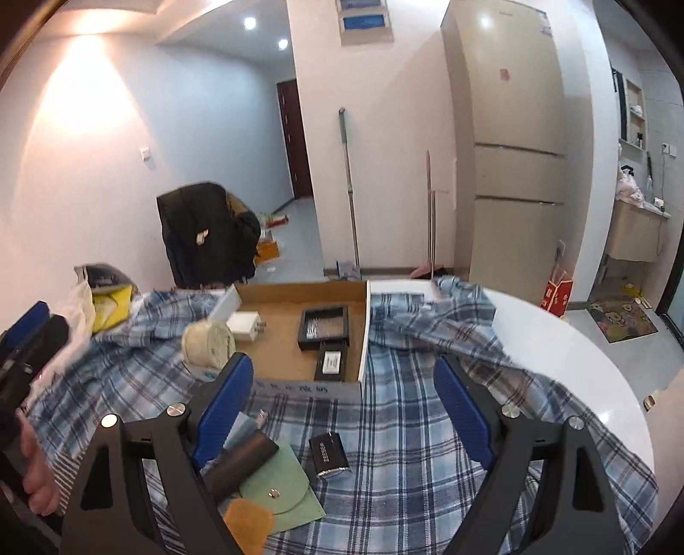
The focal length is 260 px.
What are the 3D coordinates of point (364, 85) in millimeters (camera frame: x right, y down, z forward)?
(139, -1214, 1249)

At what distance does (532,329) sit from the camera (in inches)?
12.74

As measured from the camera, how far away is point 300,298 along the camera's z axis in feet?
1.429

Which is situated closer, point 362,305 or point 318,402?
point 318,402

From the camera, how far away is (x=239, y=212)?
1463 millimetres

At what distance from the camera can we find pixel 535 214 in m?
1.000

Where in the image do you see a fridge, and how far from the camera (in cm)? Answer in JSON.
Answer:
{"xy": [517, 149], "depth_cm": 86.7}

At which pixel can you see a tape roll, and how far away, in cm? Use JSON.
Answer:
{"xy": [210, 343], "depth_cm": 29.5}

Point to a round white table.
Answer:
(577, 363)

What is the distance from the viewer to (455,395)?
8.5 centimetres

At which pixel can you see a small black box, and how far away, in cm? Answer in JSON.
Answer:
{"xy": [330, 456], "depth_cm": 19.7}

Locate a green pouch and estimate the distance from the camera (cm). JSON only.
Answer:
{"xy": [282, 495], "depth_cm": 18.0}

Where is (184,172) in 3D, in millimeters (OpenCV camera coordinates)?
(-1444, -1043, 1943)

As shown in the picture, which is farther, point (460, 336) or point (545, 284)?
point (545, 284)

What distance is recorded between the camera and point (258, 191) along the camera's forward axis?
332.1 centimetres

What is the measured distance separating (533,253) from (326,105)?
4.878 ft

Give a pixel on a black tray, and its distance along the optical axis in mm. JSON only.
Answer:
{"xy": [324, 328], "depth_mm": 371}

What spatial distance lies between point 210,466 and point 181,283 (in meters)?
1.667

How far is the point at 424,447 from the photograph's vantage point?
21.6 cm

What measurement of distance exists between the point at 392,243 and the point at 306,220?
1820mm

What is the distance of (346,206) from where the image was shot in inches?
66.80

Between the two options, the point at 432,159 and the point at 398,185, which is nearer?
the point at 432,159

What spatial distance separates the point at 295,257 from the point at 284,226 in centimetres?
102.3
